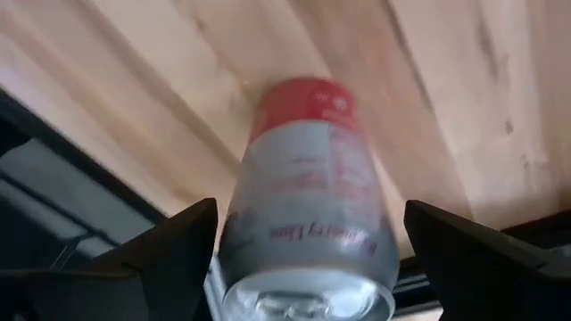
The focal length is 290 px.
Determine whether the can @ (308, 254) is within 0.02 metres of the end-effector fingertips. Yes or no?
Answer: no
